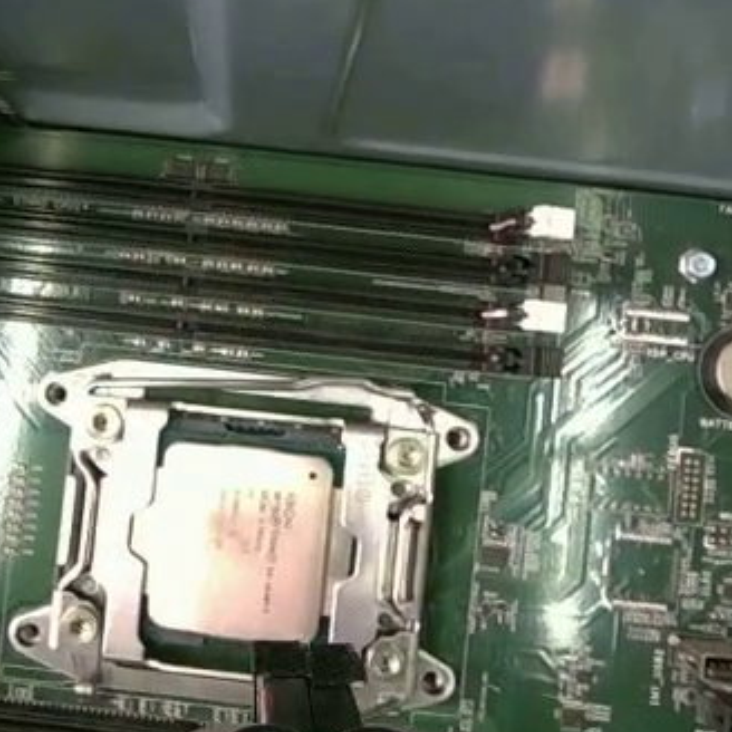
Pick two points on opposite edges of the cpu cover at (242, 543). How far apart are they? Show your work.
Physical size ~ 6.9 cm
Edges: (231, 677), (258, 372)
Apparent size = sqrt((258 - 231)**2 + (677 - 372)**2) = 306 px
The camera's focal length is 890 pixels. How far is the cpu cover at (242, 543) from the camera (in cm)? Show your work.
Distance = focal length * physical size / apparent size = 890 * 6.9 / 306 = 20.1 cm
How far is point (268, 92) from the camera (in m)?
0.17
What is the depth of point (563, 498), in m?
0.20
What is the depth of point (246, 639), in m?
0.20
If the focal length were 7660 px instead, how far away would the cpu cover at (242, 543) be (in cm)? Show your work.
Distance = focal length * physical size / apparent size = 7660 * 6.9 / 306 = 172.7 cm
